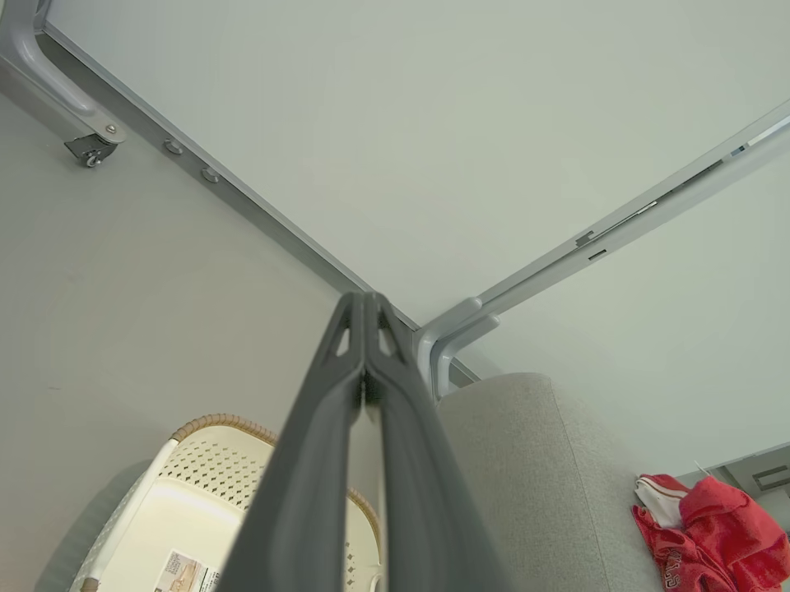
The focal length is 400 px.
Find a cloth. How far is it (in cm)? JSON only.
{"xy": [725, 553], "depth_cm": 44.0}
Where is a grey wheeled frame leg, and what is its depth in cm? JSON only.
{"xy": [92, 146], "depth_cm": 61.3}
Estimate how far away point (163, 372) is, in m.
0.556
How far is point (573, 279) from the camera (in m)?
0.833
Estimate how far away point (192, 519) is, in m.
0.470
